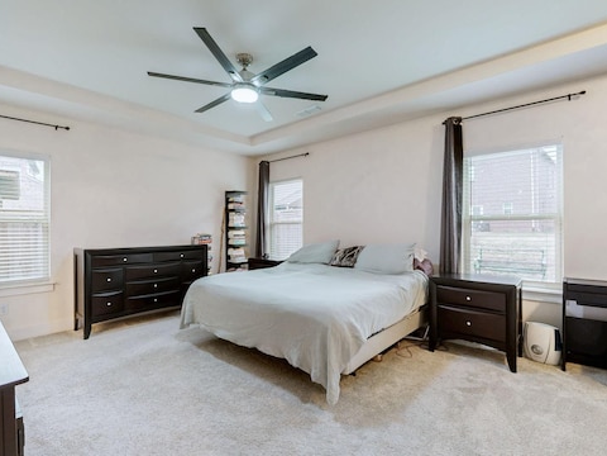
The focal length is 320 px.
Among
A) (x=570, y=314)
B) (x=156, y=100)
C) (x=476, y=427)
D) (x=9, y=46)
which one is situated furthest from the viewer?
(x=156, y=100)

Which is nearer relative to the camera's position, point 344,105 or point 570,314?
point 570,314

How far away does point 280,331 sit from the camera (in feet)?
7.77

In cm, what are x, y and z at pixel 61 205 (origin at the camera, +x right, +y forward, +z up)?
(-284, 364, 26)

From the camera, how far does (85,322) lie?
3.32 meters

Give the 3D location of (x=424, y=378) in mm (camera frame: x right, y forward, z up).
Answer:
(943, 2565, -1179)

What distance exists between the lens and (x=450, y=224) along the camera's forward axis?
350 centimetres

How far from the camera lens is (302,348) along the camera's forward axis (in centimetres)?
223

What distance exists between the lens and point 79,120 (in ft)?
12.3

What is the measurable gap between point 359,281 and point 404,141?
197 centimetres

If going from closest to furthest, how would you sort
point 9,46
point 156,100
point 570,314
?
point 9,46
point 570,314
point 156,100

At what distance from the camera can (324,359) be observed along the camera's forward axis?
210 centimetres

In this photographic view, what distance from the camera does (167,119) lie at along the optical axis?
403cm

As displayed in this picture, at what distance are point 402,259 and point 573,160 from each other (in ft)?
5.71

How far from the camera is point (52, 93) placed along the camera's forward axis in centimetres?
309

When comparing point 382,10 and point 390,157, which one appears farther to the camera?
point 390,157

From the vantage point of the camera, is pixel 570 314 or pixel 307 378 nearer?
pixel 307 378

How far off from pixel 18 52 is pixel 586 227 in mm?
5082

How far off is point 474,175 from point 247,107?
2.70 meters

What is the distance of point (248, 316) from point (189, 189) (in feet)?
9.72

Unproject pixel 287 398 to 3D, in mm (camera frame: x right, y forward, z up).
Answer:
(-115, 2225, -1181)

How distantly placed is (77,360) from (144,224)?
2020 mm

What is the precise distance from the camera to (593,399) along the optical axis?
2.28 meters
